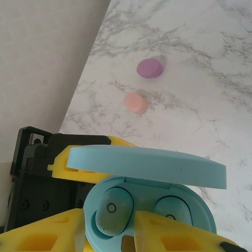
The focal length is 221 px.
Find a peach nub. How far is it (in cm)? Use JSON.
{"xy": [135, 102], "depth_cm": 50.1}
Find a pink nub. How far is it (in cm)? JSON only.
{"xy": [149, 68], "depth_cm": 49.8}
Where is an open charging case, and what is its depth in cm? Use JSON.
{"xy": [196, 218], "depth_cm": 8.8}
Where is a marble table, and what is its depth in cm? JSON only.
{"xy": [243, 83], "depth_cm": 38.3}
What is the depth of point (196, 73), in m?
0.446
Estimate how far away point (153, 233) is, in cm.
6.9
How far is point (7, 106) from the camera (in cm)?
64.5
